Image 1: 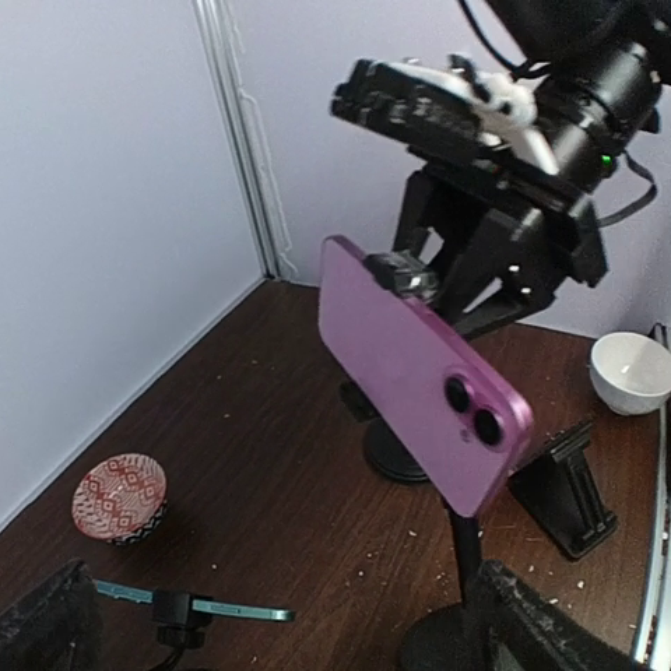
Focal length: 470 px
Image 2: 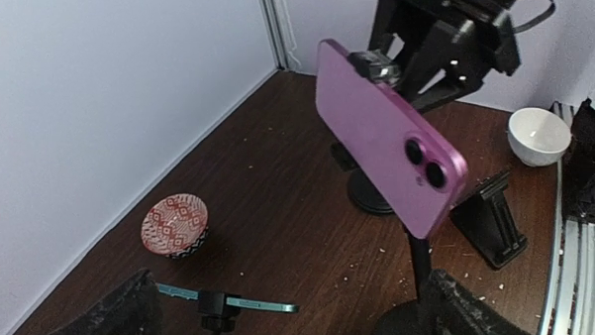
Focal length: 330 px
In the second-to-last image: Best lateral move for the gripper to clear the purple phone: left.
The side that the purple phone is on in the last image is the right.
